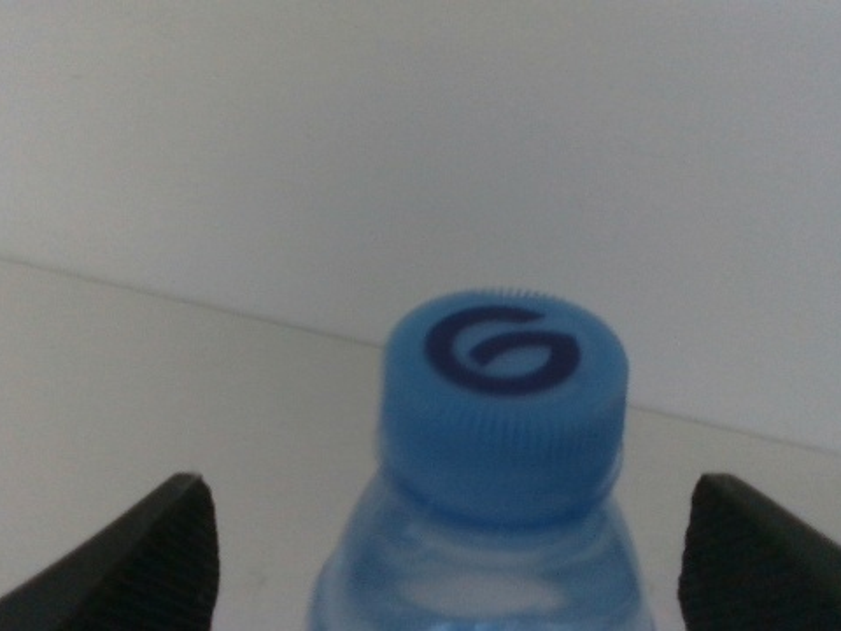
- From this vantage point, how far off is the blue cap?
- 0.338 m
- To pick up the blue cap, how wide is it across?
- 0.099 m
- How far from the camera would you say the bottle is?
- 0.274 m
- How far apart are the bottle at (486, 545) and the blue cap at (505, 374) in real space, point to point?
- 0.085 m
